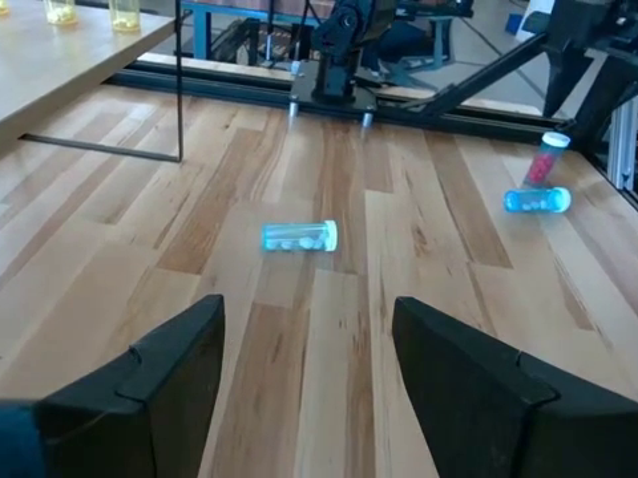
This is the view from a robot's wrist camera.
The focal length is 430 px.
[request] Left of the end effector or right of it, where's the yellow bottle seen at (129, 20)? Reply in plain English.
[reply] To grasp the yellow bottle seen at (129, 20), the jaws have to slide left.
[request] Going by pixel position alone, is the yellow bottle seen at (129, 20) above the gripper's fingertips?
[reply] Yes.
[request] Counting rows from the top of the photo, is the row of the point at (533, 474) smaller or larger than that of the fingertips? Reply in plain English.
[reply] The row number is larger for the point at (533, 474).
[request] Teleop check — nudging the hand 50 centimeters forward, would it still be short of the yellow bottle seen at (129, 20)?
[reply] no
